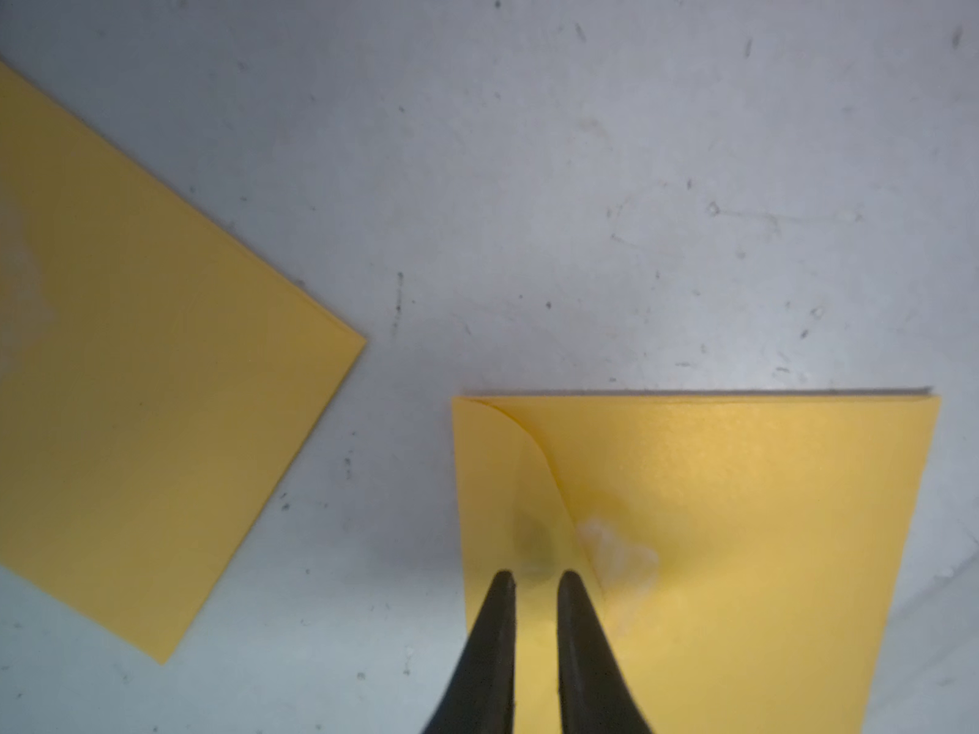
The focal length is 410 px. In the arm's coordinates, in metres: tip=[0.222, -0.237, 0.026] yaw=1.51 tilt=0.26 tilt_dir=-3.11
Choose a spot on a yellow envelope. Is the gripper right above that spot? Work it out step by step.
Yellow envelope: at (156, 368)
Where the gripper would land: (542, 564)
Error right in the image ≈ -0.089 m
Error up in the image ≈ 0.049 m
Image right, in the arm's axes = (cos(yaw), sin(yaw)) = (cos(1.51), sin(1.51)) = (0.061, 0.998)
Image up, in the arm's axes = (-sin(yaw), cos(yaw)) = (-0.998, 0.061)
Move = error right × image right + error up × image up = -0.089 × (0.061, 0.998) + 0.049 × (-0.998, 0.061) = (-0.054, -0.086) m
Goal = tip + move = (0.222, -0.237) + (-0.054, -0.086) = (0.168, -0.323) m
Distance to move = √((-0.054)² + (-0.086)²) = 0.102 m
Lined up (within 0.02 m)? 0.102 ≥ 0.02, so no
